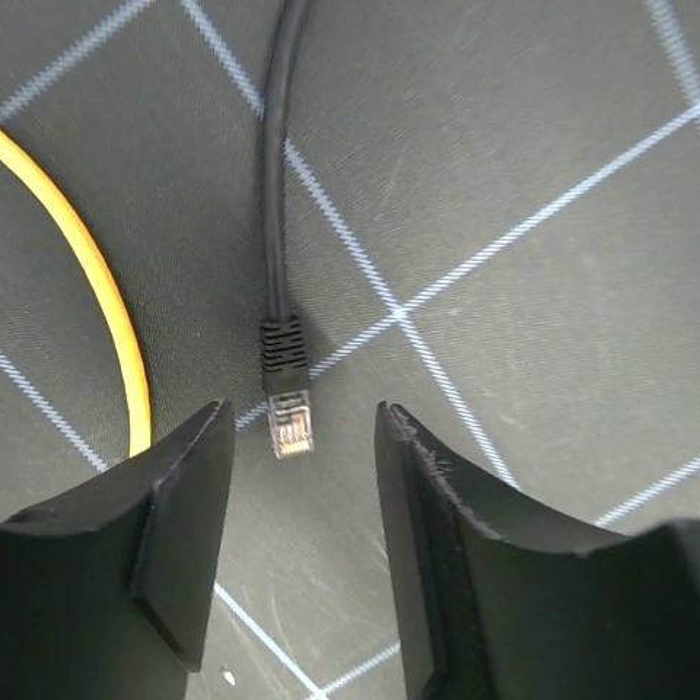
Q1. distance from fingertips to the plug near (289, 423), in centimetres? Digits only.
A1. 2.5

